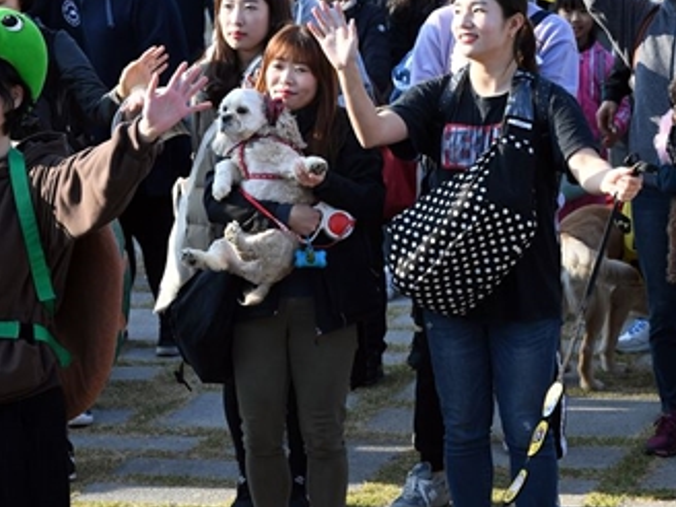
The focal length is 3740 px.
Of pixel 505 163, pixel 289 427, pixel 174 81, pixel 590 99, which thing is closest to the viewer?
pixel 174 81

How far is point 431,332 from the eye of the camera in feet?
41.1

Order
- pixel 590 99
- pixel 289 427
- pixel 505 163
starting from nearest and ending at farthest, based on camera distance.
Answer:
pixel 505 163
pixel 289 427
pixel 590 99

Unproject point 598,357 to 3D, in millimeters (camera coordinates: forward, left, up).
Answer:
(17783, -1239, -495)

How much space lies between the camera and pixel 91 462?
16.2m

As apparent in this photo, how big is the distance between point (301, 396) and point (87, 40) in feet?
20.1

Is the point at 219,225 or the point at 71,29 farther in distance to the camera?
the point at 71,29

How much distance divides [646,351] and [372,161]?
20.0ft

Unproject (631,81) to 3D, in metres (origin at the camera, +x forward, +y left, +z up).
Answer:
(15.33, -1.20, 0.70)

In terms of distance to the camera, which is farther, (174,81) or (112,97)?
(112,97)

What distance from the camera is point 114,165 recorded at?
32.2 ft

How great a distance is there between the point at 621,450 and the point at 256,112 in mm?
3786

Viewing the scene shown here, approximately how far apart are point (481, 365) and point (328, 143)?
900mm

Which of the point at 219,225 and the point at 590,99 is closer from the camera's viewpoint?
the point at 219,225

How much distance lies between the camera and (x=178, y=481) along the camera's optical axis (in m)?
15.6

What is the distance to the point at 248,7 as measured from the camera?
13.3 metres

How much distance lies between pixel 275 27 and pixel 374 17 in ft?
12.9

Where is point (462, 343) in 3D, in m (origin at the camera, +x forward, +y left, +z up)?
(12.34, -0.41, -0.30)

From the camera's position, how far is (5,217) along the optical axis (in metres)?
10.4

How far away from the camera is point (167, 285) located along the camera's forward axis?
1273 cm

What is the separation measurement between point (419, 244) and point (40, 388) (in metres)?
1.98

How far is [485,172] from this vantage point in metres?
12.0

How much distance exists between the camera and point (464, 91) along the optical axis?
40.6ft
